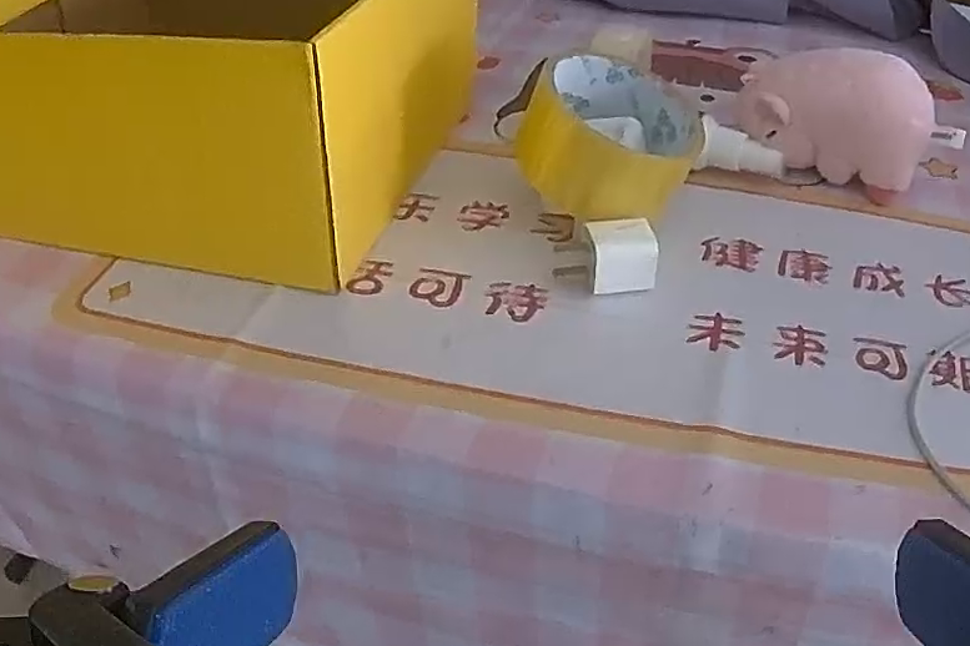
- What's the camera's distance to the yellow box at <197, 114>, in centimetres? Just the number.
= 35.3
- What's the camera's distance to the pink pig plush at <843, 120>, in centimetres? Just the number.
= 47.9
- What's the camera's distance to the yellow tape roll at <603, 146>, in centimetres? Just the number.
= 39.8
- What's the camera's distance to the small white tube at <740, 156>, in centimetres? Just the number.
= 49.4
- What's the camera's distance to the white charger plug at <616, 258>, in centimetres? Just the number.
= 40.1
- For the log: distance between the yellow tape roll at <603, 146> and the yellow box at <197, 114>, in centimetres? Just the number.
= 17.3
